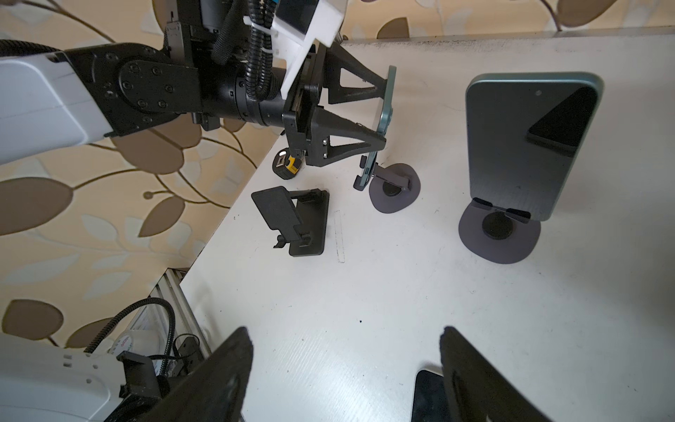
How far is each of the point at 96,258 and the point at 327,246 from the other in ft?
1.610

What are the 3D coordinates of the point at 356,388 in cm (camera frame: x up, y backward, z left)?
(-21.6, -29.7, -1.3)

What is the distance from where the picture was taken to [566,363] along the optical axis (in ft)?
0.733

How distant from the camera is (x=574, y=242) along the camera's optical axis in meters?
0.256

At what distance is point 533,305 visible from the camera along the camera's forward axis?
0.251 m

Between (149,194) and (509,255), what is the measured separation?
2.185 ft

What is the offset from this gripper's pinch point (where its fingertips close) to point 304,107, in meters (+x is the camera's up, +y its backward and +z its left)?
(0.142, -0.142, 0.040)

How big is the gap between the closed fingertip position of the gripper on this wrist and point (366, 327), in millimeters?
252

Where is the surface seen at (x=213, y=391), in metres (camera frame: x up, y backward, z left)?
(-0.052, -0.070, 0.039)

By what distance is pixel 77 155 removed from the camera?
0.417 m

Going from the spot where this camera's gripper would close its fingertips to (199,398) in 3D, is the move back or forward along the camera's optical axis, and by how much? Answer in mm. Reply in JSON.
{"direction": "back", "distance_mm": 31}

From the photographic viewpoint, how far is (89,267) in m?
0.481

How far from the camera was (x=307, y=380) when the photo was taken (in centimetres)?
33.0

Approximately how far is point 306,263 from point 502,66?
1.456 feet

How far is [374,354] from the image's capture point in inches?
11.94

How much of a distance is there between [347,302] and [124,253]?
518 mm

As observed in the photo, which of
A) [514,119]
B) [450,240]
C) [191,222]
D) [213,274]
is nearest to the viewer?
[514,119]

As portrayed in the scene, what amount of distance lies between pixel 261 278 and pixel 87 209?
14.04 inches

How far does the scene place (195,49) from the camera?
0.738 ft

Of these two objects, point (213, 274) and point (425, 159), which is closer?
point (425, 159)

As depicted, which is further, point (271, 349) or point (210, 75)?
point (271, 349)

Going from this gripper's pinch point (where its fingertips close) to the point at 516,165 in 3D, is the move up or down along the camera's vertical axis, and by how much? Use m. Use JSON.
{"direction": "up", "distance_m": 0.080}

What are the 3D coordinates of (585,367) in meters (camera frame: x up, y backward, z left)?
(-0.141, -0.217, -0.221)

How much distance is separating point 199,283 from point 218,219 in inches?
6.85

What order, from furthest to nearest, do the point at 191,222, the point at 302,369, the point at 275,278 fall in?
the point at 191,222 > the point at 275,278 > the point at 302,369

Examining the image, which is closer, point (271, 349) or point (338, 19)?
point (338, 19)

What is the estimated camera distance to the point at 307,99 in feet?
0.778
